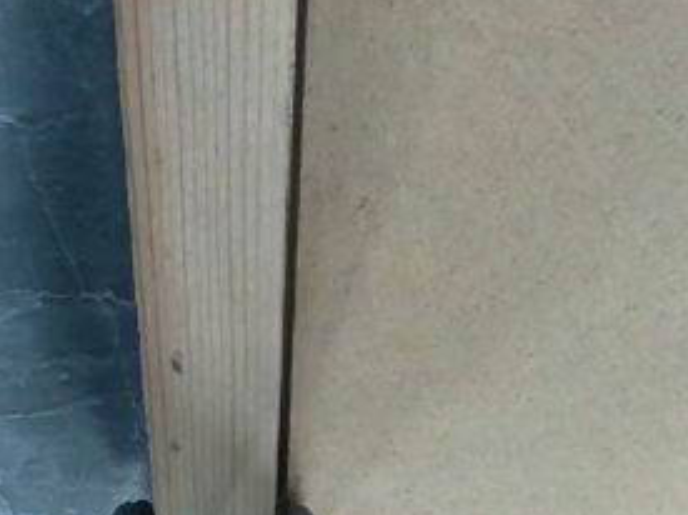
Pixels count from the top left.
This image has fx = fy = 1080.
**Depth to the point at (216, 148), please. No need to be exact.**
11 cm

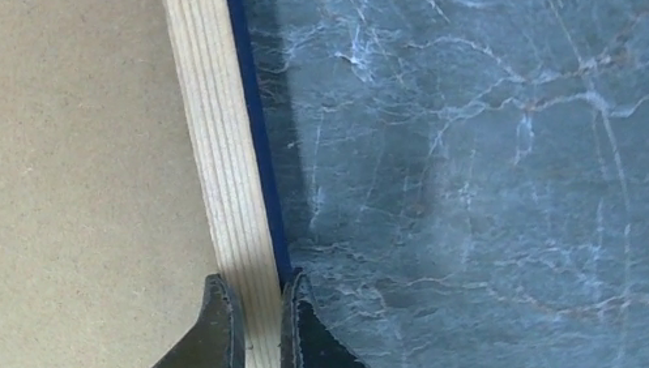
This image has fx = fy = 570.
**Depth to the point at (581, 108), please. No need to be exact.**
14 cm

